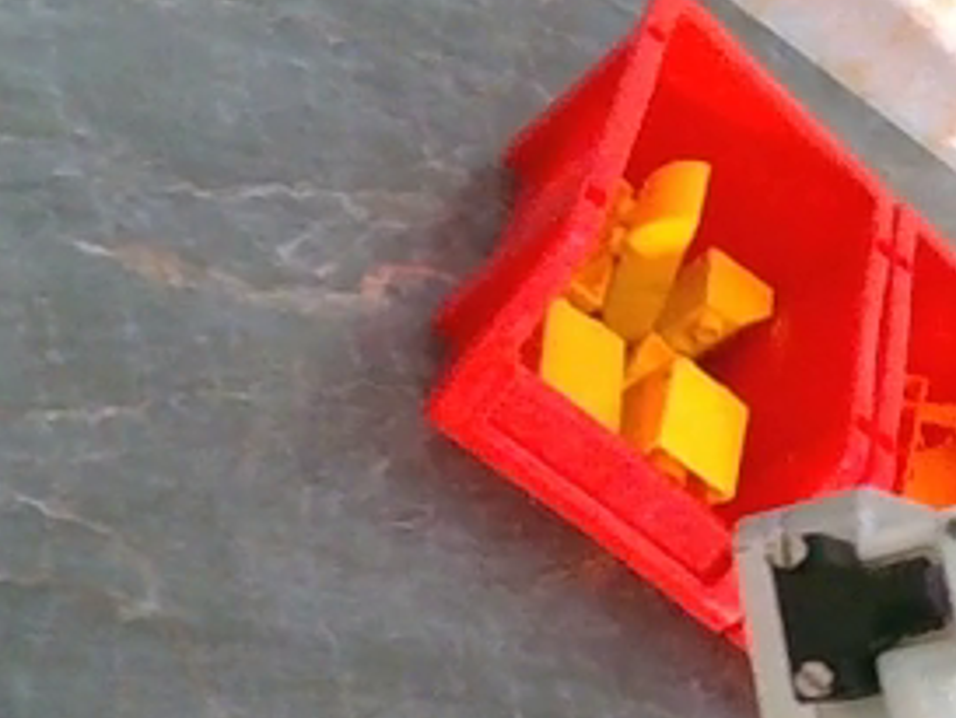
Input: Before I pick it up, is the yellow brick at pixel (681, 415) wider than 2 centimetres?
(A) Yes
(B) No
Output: (A) Yes
